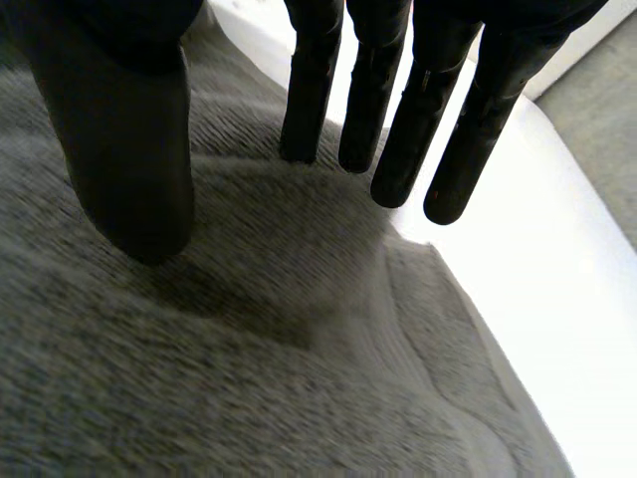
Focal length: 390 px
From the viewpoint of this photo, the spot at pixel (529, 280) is 0.340 m away.
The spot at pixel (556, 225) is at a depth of 0.450 m.
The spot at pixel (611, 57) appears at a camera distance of 0.667 m.
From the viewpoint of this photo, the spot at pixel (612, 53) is 0.669 m away.
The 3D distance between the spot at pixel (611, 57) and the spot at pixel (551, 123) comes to 0.132 m.
